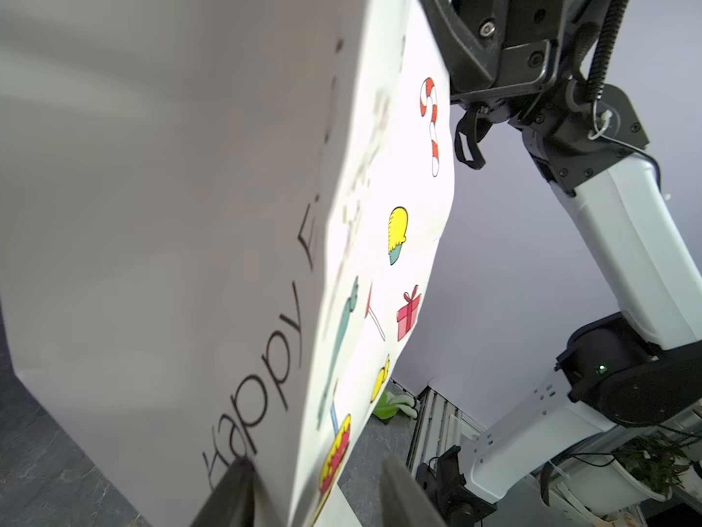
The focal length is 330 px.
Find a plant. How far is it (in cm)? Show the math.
Pixel: (648, 456)
Edge pixels: (637, 479), (668, 440)
Span in pixels = sqrt((668 - 637)^2 + (479 - 440)^2) = 50 px
True span: about 9.6 cm
Depth = focal length * true span / span in pixels = 330 * 9.6 / 50 = 63.4 cm
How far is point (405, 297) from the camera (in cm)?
18.9
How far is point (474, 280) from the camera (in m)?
0.67
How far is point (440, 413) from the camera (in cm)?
76.5
